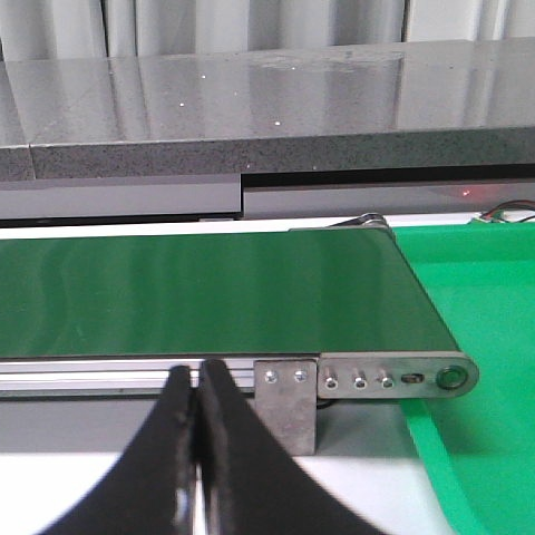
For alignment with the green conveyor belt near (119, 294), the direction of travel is left.
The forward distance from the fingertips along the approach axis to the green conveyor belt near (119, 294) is 22.9 cm.
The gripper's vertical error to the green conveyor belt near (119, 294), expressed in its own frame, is 8.0 cm down.
